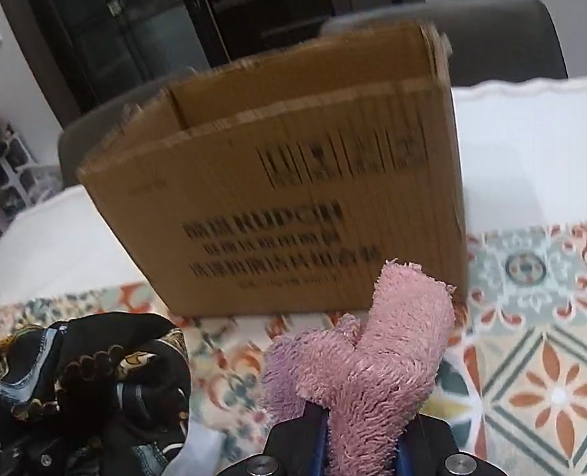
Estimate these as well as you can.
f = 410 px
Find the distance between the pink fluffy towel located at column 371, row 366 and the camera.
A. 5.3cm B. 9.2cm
B.
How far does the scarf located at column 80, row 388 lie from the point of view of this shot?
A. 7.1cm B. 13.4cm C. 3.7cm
B.
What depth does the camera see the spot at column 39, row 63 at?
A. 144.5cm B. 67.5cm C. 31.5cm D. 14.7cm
A.
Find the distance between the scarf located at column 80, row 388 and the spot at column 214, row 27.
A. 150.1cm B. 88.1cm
A.
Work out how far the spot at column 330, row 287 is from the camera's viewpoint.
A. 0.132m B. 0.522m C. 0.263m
C.
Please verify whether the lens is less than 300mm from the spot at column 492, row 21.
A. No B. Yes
A.
